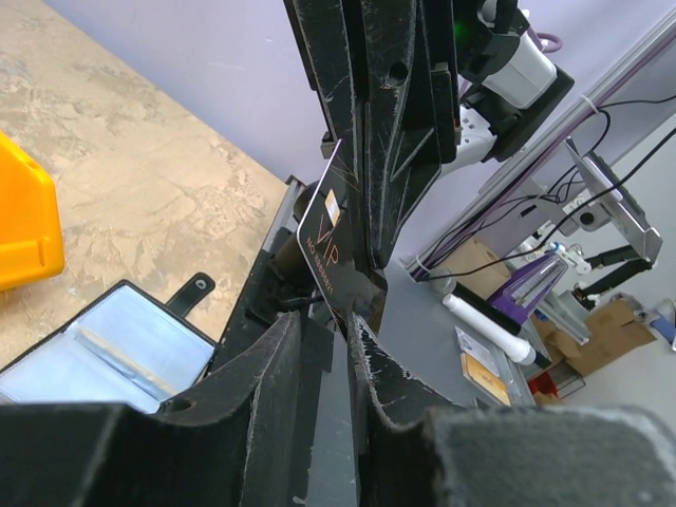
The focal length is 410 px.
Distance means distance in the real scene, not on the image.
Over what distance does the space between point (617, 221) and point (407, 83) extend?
2.284ft

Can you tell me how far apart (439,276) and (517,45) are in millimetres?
527

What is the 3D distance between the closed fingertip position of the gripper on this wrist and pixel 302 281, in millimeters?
347

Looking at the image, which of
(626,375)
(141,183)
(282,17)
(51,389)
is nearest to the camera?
(51,389)

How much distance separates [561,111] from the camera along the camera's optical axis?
26.44 inches

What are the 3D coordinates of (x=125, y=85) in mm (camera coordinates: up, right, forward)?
(254, -324, 601)

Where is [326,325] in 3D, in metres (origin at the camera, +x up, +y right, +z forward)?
(-0.084, -0.022, 0.505)

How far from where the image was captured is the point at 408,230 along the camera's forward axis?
2.630 feet

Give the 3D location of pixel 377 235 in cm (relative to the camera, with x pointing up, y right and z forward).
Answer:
(0.9, 1.4, 17.0)

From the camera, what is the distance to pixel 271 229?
0.587 m

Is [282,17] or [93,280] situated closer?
[93,280]

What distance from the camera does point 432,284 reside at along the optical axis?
0.805 meters

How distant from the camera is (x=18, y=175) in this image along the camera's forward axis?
0.900 feet

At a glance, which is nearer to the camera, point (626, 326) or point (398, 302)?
point (398, 302)

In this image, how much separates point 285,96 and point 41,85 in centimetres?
33.6

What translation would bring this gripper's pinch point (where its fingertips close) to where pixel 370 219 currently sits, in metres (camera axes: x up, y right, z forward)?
(0.040, 0.019, 0.021)

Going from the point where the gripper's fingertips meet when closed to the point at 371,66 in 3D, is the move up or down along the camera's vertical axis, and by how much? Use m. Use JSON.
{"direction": "up", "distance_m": 0.103}

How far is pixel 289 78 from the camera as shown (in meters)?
0.685

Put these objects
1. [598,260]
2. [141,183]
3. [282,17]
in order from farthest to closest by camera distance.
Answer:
[598,260], [282,17], [141,183]

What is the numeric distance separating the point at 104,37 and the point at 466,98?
1.858ft

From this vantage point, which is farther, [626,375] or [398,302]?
[626,375]

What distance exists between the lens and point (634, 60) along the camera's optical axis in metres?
0.611

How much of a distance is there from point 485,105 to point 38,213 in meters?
0.475

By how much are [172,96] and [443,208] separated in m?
0.514

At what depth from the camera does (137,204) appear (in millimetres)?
440

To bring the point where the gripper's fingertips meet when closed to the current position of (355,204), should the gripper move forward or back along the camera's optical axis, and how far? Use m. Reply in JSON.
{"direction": "forward", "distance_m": 0.021}

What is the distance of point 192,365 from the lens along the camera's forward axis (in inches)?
13.15
